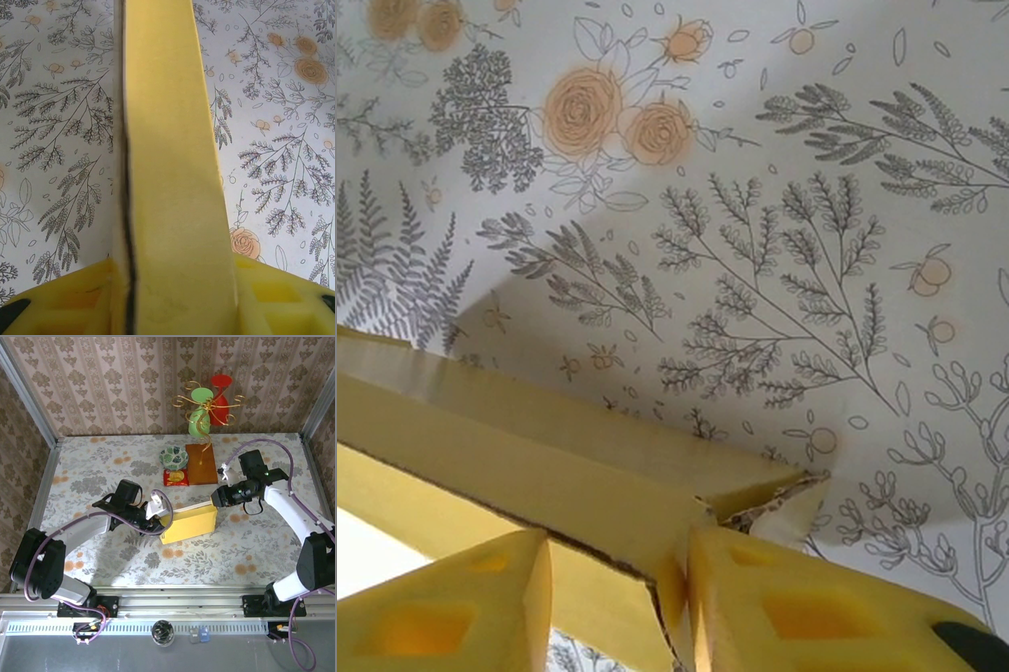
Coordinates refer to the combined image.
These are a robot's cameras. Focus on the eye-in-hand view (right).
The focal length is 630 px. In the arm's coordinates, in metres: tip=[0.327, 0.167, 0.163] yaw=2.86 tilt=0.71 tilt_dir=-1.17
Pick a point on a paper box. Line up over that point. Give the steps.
Paper box: pixel (417, 416)
Spot straight below the gripper: (634, 548)
Gap right in the picture ≈ -0.057 m
Gap up in the picture ≈ 0.019 m
Picture right, in the arm's axes = (cos(yaw), sin(yaw)) = (cos(2.86), sin(2.86)) = (-0.961, 0.278)
Picture up, in the arm's axes = (-sin(yaw), cos(yaw)) = (-0.278, -0.961)
Move = gap right * picture right + gap up * picture up = -0.057 * (-0.961, 0.278) + 0.019 * (-0.278, -0.961) = (0.049, -0.034) m
New position = tip + move = (0.327, 0.167) + (0.049, -0.034) = (0.376, 0.133) m
Distance to move = sqrt(0.049^2 + (-0.034)^2) = 0.060 m
Lined up before the move (within 0.02 m)? 0.060 >= 0.02, so no
